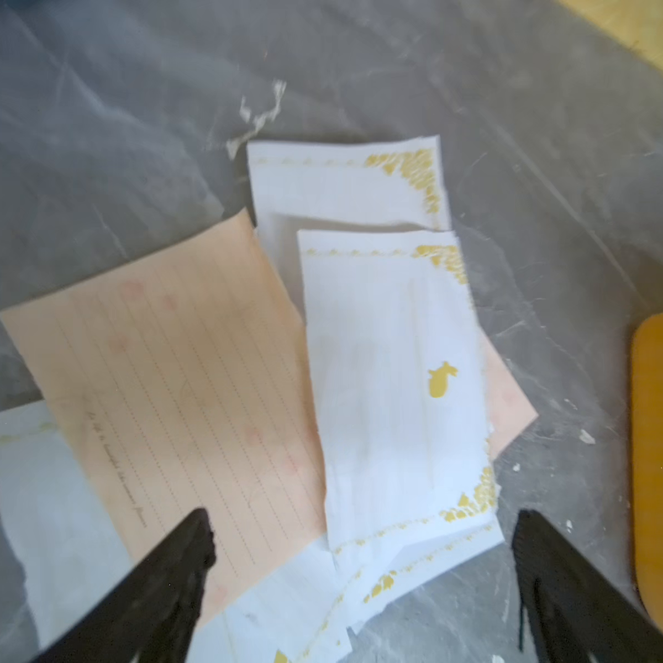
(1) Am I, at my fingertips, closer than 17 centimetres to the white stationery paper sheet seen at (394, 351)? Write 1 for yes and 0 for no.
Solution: 1
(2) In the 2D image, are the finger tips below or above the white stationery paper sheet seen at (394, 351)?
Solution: below
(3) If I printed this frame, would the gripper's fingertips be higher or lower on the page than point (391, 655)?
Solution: higher
